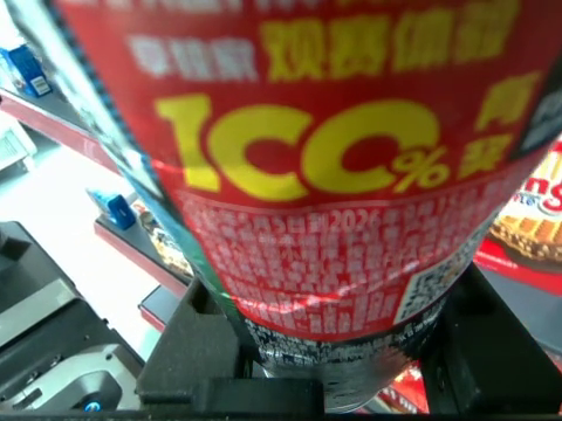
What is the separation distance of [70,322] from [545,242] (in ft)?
1.691

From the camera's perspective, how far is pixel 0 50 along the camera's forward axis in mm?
736

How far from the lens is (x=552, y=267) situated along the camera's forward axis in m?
0.276

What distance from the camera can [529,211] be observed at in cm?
25.7

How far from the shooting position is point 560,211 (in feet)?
0.800

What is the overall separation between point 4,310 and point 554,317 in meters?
0.596

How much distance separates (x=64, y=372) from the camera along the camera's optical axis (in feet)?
1.389

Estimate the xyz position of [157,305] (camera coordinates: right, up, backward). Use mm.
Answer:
(-508, -393, -1593)

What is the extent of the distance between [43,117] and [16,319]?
15.72 inches

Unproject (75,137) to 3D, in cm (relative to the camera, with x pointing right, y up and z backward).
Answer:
(-33.8, 12.0, -64.5)

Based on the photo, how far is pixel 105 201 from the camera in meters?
0.999

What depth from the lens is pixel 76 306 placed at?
502mm

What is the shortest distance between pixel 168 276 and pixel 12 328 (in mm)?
449

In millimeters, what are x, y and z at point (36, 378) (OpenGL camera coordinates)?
(-268, -184, -431)

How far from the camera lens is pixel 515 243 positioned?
28.1cm

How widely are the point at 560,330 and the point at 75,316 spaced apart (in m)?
0.517

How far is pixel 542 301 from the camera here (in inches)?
11.42
